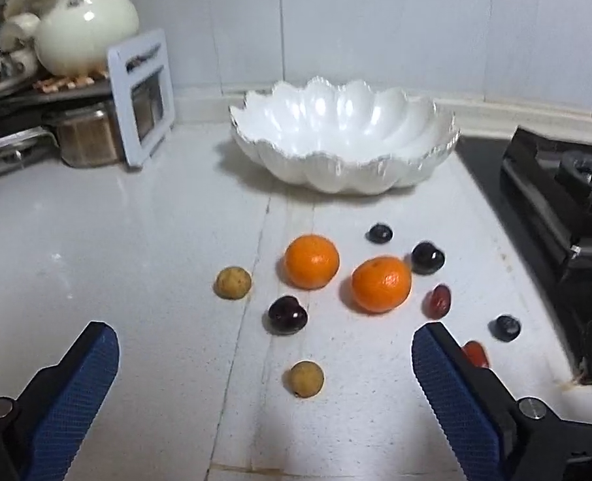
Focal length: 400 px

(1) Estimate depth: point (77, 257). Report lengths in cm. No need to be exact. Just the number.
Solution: 36
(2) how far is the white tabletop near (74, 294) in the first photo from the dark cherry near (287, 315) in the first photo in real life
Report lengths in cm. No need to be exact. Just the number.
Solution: 19
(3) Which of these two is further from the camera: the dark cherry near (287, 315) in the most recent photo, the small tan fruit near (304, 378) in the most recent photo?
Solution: dark cherry
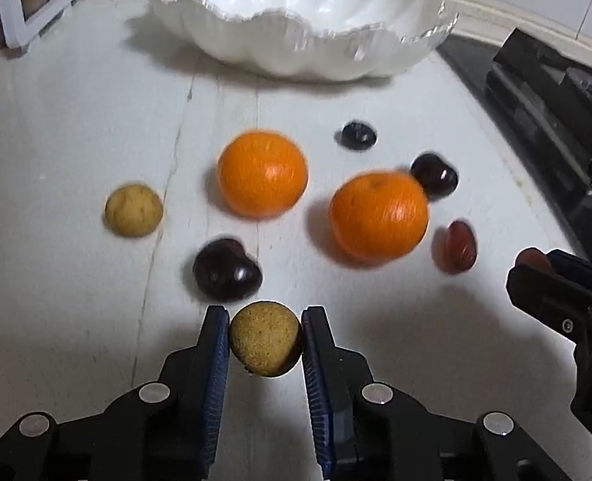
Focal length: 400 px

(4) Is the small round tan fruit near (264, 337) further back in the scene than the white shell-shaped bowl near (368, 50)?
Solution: no
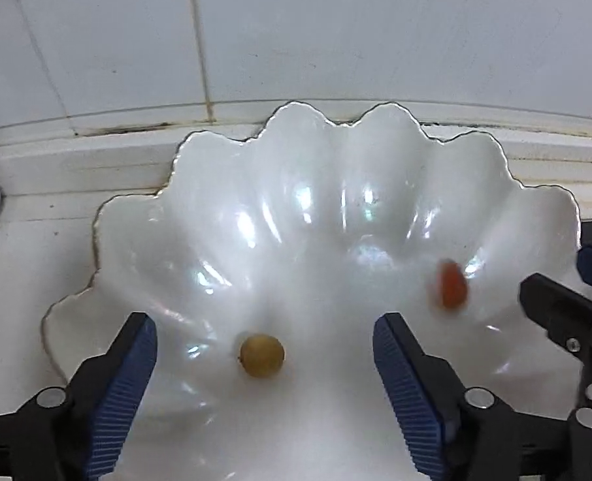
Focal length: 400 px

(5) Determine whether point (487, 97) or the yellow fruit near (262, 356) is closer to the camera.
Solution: yellow fruit near (262, 356)
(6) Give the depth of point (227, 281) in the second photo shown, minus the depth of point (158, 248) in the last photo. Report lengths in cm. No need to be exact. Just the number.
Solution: -4
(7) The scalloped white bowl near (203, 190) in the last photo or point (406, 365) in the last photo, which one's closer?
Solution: point (406, 365) in the last photo
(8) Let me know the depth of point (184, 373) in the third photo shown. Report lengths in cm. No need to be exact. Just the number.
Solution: 19
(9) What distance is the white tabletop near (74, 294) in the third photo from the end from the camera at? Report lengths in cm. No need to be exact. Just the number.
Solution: 32
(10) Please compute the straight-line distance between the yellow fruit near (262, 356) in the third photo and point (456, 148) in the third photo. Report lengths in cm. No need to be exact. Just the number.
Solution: 17
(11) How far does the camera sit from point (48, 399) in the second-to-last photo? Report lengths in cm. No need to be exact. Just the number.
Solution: 13
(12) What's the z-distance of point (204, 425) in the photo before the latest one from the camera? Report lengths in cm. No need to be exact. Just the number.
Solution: 7
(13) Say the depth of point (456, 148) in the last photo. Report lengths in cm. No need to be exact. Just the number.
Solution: 23
